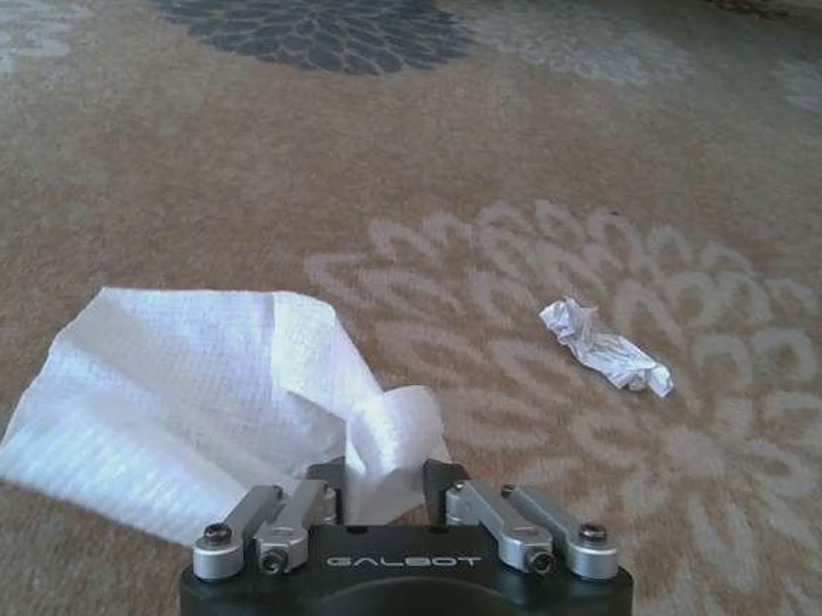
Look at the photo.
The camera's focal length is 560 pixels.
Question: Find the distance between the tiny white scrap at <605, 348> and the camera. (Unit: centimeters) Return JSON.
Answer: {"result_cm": 30.1}

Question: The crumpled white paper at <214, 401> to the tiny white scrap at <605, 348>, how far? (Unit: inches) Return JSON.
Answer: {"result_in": 8.1}

